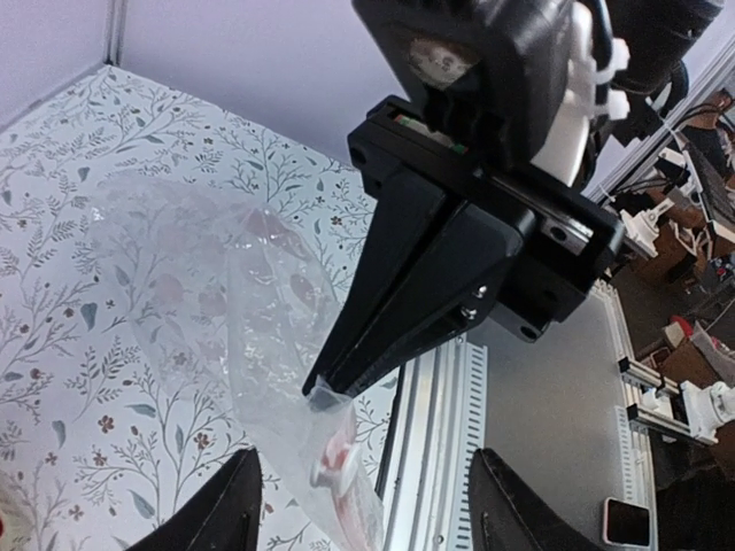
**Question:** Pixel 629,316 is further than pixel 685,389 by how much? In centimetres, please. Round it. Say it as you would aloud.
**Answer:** one hundred seventy-two centimetres

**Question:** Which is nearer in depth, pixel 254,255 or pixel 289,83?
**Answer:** pixel 254,255

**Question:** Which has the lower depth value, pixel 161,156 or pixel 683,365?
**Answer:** pixel 161,156

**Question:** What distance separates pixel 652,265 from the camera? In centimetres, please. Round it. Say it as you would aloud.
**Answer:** two hundred ninety-two centimetres

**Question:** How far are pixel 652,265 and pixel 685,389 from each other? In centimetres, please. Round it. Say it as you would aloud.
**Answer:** two hundred ninety centimetres

